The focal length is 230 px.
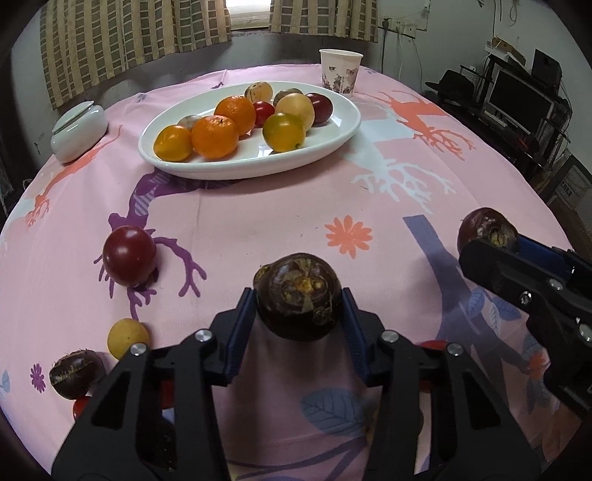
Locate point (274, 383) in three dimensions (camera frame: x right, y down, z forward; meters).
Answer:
(-0.011, 0.076, 0.097)

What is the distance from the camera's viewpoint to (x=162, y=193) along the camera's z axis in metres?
0.177

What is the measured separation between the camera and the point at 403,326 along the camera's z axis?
0.379ft

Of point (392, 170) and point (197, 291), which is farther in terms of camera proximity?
point (392, 170)

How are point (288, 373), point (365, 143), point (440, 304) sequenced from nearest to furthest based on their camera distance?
point (288, 373), point (440, 304), point (365, 143)

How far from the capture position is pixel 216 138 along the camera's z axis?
0.180 meters

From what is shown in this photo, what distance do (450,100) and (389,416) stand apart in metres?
1.396

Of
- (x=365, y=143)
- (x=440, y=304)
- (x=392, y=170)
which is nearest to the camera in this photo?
(x=440, y=304)

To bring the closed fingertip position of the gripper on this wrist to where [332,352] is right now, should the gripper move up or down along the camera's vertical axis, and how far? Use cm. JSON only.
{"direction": "down", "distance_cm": 2.8}

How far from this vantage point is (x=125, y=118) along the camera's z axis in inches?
12.65

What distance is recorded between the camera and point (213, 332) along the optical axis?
3.24 inches

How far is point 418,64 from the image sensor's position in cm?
85.7

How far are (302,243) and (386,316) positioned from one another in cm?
7.1

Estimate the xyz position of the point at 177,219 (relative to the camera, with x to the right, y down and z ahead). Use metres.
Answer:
(-0.092, -0.012, 0.160)

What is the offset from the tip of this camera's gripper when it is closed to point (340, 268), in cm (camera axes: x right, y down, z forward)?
(2.8, -1.4, 0.8)

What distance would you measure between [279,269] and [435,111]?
39.2 centimetres

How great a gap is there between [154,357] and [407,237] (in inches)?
6.65

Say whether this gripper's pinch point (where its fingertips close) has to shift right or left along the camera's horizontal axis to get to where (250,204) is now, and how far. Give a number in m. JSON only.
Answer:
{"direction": "left", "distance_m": 0.034}

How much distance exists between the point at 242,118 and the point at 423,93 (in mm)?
1362

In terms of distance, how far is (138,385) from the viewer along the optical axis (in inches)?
1.80

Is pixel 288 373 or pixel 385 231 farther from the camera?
pixel 385 231

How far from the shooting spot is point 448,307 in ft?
0.397

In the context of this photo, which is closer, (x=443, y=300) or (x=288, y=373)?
(x=288, y=373)

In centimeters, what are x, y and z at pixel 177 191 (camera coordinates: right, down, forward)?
(-10.4, -3.8, 17.8)

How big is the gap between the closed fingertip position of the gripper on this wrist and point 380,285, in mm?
53

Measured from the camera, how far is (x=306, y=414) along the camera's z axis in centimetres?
8.7

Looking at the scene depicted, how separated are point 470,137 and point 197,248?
15.38 inches
